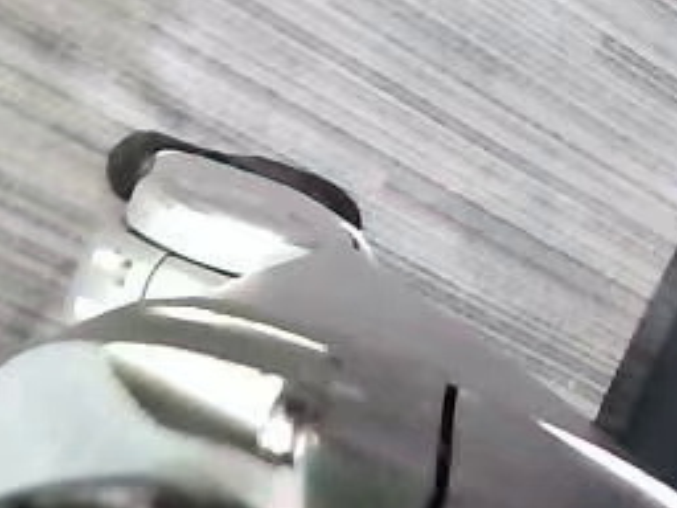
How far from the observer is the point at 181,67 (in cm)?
56.5

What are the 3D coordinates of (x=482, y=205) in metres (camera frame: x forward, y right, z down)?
(0.627, 0.114, -0.039)

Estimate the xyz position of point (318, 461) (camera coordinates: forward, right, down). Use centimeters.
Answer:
(13.7, -0.3, 3.3)

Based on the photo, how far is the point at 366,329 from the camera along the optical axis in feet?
0.64

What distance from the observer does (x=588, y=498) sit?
144mm

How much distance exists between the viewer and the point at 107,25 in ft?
1.80

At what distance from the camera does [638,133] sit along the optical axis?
0.65 m

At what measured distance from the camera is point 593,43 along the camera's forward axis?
630 mm

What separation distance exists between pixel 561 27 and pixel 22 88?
1.336ft

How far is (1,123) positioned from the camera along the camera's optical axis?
545 mm

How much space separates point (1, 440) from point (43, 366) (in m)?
0.02

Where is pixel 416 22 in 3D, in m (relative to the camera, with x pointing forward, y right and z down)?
(0.597, 0.060, -0.178)

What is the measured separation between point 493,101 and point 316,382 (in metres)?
0.50

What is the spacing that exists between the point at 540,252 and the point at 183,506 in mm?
545

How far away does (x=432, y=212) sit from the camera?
619 millimetres

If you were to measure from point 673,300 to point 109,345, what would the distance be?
59.8cm

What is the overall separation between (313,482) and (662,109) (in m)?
0.60

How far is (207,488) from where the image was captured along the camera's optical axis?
13.3 cm
